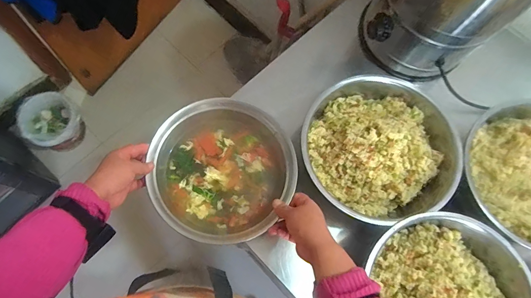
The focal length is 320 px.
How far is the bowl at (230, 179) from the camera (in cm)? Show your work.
Edge pixels: (146, 177), (297, 177)
Actual size: about 28.9 cm
Apparent size = 297 - 146 = 151 px
Depth = focal length * actual size / apparent size = 320 * 28.9 / 151 = 61.2 cm
